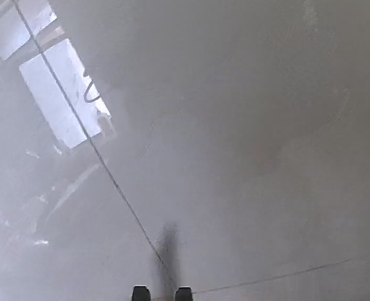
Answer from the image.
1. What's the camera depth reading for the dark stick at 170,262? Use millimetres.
238
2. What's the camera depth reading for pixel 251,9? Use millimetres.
163
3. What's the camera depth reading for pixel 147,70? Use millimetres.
188
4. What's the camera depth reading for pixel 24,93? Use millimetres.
211
